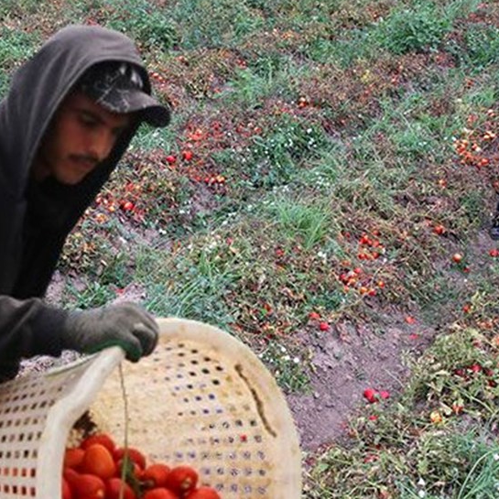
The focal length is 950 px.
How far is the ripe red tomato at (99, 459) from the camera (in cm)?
207.2
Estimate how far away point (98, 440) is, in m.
2.18
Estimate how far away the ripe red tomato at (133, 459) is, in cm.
222.1
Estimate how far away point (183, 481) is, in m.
2.15
